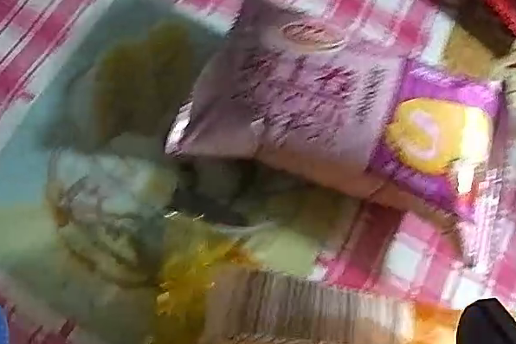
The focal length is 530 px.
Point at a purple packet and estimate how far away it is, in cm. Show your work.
Position in the image: (358, 120)
Opposite edges: (331, 187), (383, 48)
Apparent size = sqrt((383 - 331)^2 + (187 - 48)^2) = 148 px
True size: about 4.5 cm
Distance from the camera = focal length * true size / apparent size = 530 * 4.5 / 148 = 16.1 cm
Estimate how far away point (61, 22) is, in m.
0.201
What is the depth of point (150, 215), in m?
0.173
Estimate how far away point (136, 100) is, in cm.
18.9
